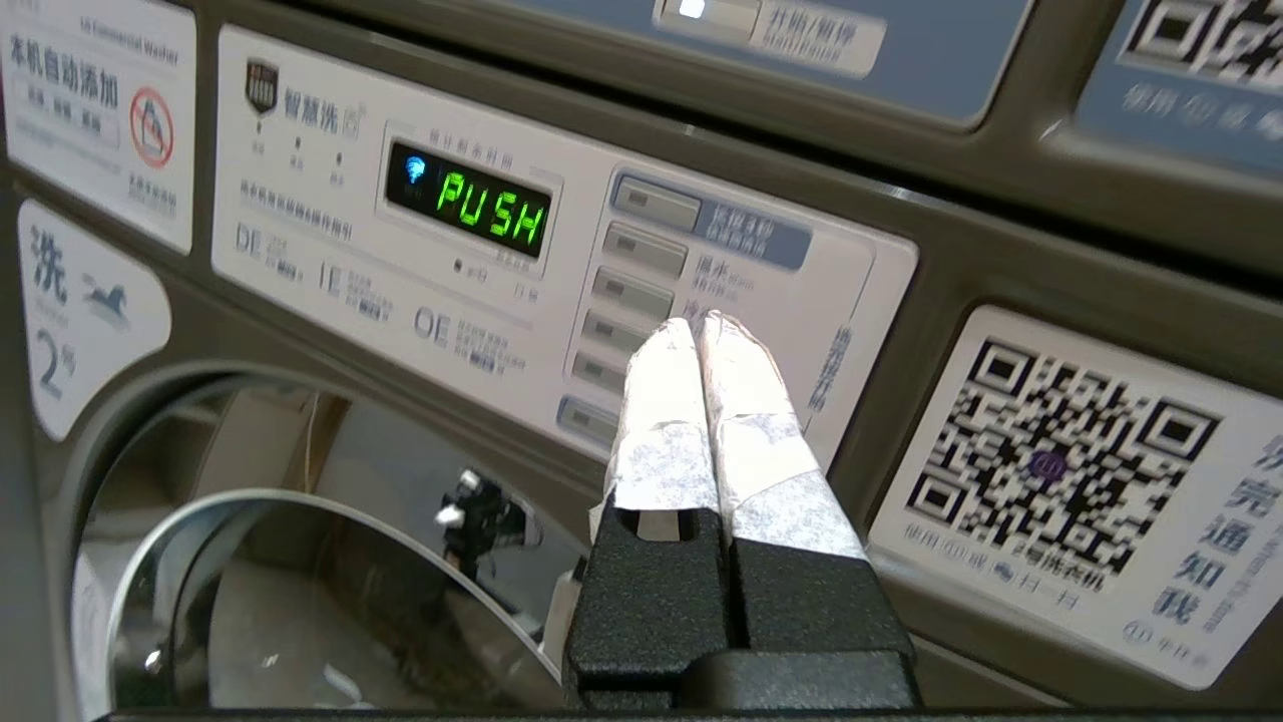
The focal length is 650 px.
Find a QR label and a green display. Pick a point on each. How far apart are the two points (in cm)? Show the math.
QR label: at (1053, 471), depth ≈ 19.2 cm
Green display: at (492, 210), depth ≈ 23.2 cm
Difference across the image ≈ 19.7 cm
Depth difference = 23.2 - 19.2 = 4.0 cm
Distance = √(difference across the image² + depth difference²) = √(19.7² + 4.0²) = 20.1 cm
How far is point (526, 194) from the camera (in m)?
0.23
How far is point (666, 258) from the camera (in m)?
0.21
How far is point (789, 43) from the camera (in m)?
0.18
